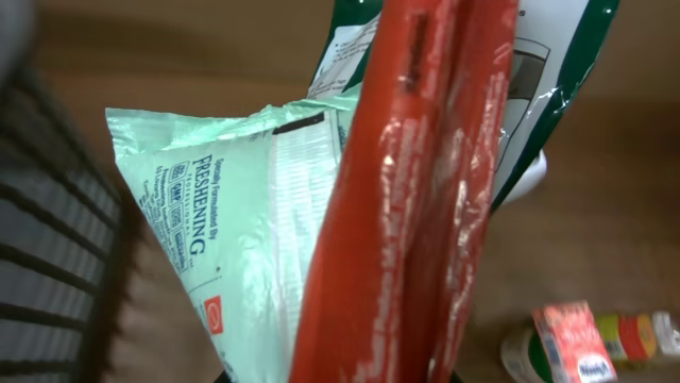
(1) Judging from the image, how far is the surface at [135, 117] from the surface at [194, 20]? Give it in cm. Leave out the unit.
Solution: 46.5
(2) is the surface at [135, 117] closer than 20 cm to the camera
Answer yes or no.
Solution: yes
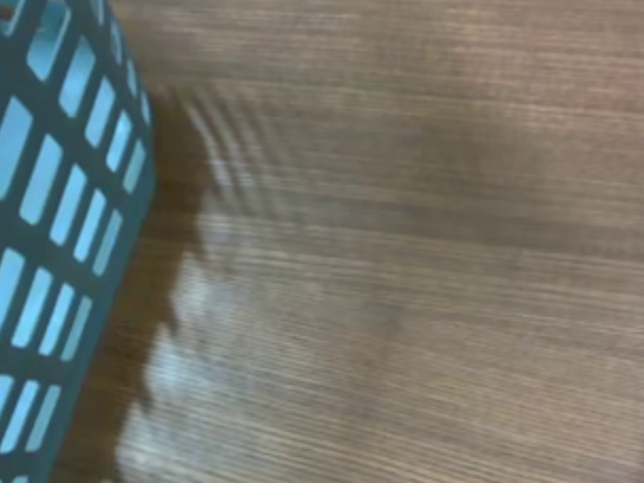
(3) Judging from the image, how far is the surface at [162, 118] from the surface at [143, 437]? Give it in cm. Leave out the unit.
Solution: 16.0
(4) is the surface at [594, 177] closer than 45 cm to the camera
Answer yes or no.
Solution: yes
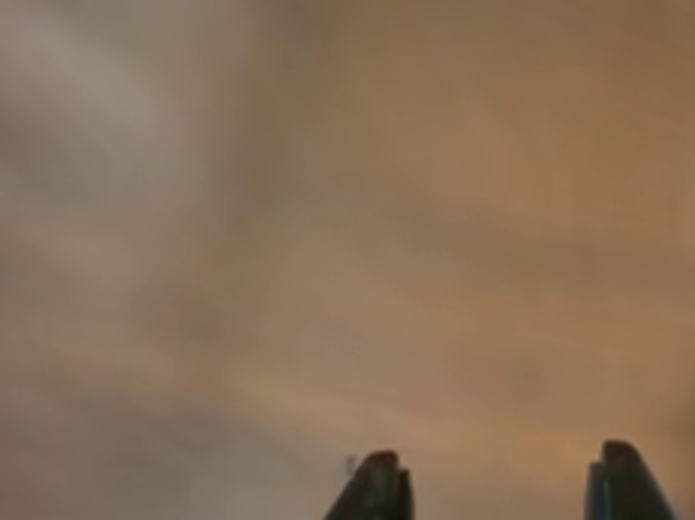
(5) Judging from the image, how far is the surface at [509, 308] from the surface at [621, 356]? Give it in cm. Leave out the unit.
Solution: 2.7
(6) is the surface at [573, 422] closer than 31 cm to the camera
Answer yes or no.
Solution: yes
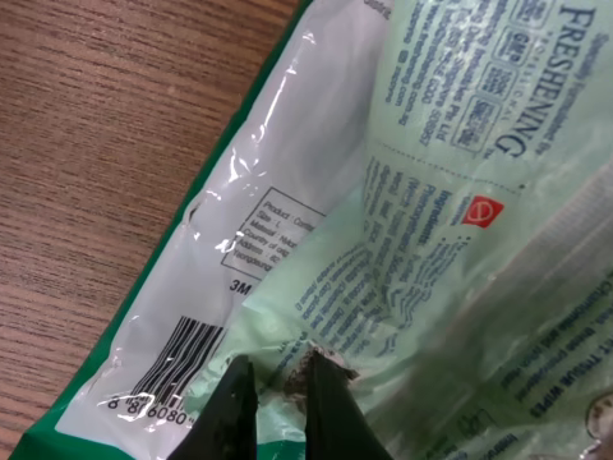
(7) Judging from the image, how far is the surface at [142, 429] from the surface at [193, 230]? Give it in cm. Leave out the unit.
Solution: 5.9
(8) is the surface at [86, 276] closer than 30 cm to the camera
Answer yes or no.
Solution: yes
